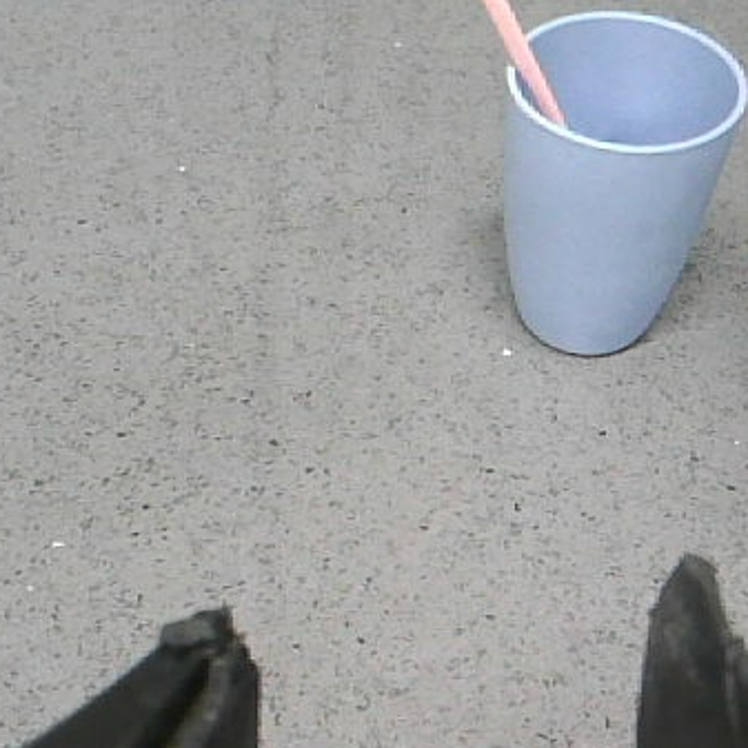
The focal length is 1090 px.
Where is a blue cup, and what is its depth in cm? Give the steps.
Pixel: (609, 194)
Edge pixels: (537, 334), (652, 17)
Apparent size = √((652 - 537)² + (334 - 17)²) = 337 px
Actual size ≈ 11.7 cm
Distance from the camera = focal length × actual size / apparent size = 1090 × 11.7 / 337 = 37.8 cm
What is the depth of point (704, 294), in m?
0.45
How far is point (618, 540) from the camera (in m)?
0.37
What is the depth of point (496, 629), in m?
0.34
